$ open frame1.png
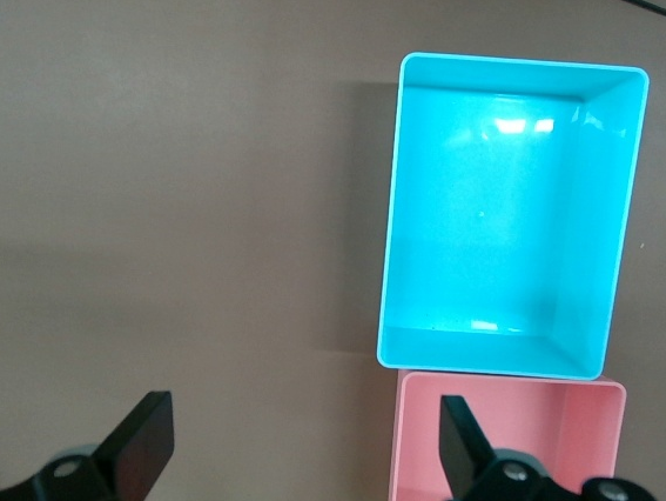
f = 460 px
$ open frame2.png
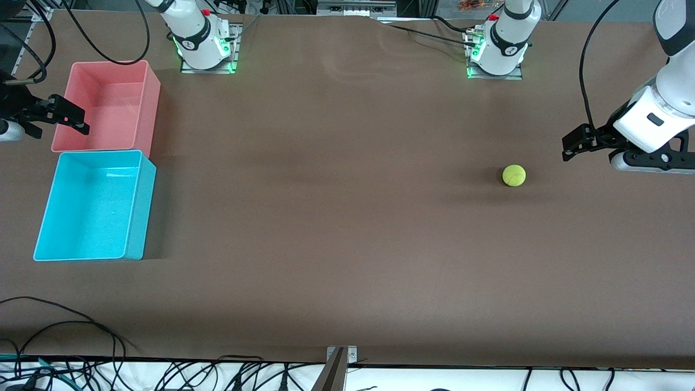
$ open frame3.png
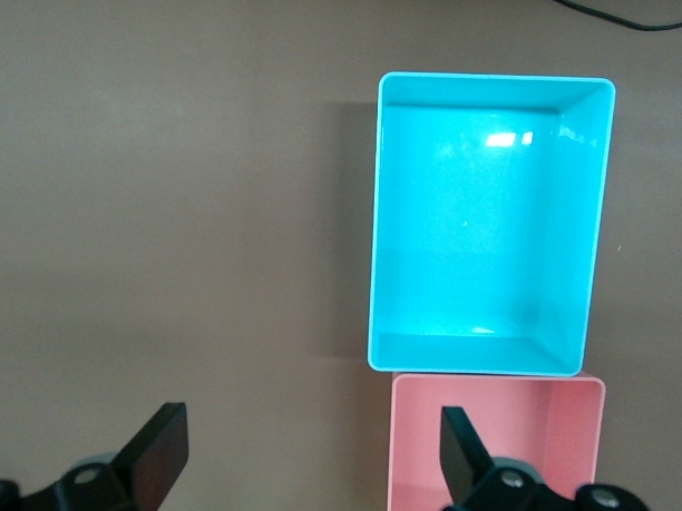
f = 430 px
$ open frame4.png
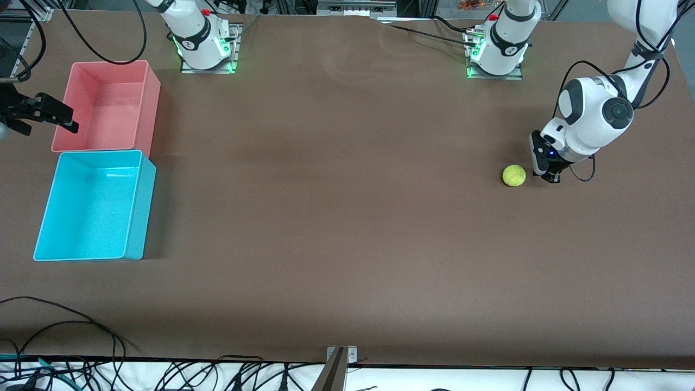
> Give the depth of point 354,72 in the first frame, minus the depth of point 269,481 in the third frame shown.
-8.6 centimeters
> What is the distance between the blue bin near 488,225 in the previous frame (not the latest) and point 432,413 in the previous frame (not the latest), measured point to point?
26.9 centimeters
